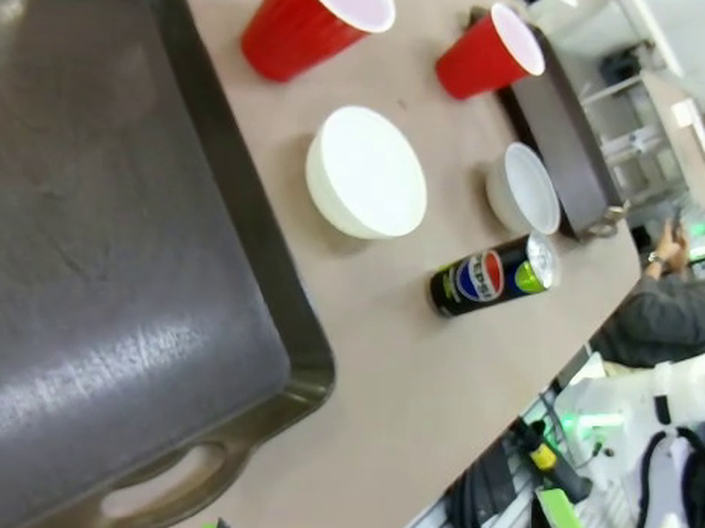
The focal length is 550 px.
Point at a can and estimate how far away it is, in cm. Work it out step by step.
Position in the image: (518, 268)
Edge pixels: (484, 251), (501, 302)
Size in pixels = √((501 - 484)² + (302 - 251)²) = 54 px
Actual size ≈ 4.5 cm
Depth = focal length × actual size / size in pixels = 550 × 4.5 / 54 = 45.8 cm
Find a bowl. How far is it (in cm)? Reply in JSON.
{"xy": [521, 192], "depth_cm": 61.3}
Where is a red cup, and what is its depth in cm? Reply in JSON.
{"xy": [332, 0], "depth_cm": 36.5}
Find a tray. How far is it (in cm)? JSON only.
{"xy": [92, 306], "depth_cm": 30.1}
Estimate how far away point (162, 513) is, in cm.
29.6
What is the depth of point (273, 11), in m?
0.379
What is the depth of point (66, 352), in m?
0.284
